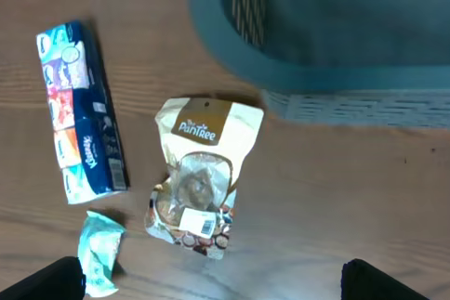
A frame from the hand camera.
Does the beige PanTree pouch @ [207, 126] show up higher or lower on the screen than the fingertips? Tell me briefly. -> In the photo, the beige PanTree pouch @ [207, 126] appears higher than the fingertips.
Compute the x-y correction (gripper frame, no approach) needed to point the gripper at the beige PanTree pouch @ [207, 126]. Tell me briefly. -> You'd move 0.5 centimetres left and 5.7 centimetres down.
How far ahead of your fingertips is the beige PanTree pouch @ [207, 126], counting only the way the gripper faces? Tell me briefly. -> 31.8 centimetres along the approach axis.
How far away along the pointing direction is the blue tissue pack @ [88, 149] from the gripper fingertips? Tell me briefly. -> Approx. 31.7 centimetres.
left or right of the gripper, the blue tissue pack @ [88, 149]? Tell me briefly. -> Left.
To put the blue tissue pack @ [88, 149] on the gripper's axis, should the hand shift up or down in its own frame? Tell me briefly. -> The gripper should go down.
